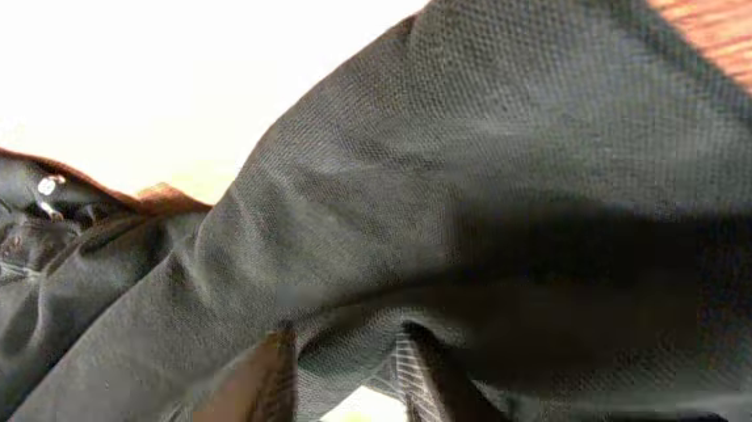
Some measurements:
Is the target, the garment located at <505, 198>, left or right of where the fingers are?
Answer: right
